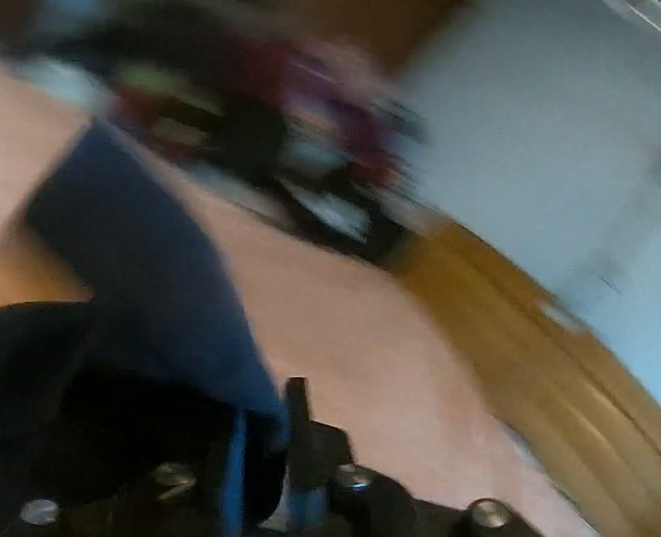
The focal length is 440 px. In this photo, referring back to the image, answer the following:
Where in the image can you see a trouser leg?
[150, 259]

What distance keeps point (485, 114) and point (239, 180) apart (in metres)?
1.132

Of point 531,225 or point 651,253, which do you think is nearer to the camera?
point 651,253

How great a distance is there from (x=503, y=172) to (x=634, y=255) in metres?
0.625

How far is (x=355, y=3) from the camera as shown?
1812 millimetres

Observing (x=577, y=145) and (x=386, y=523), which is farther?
(x=577, y=145)

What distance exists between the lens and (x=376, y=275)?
1.440m

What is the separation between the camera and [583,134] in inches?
57.71

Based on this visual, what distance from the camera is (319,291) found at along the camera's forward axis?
1122 mm

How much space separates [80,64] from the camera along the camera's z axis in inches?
43.87

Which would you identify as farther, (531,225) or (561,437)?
(531,225)

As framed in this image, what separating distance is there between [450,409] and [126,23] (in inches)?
54.85

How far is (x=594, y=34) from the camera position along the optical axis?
1555 millimetres

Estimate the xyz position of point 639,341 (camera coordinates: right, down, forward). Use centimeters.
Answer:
(95.4, 21.3, 109.4)

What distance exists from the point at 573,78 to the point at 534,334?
3.702ft

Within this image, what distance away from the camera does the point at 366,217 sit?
156.3 centimetres

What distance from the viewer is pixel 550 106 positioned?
1.601 metres

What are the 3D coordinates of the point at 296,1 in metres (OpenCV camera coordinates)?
(-0.119, -1.171, 1.684)
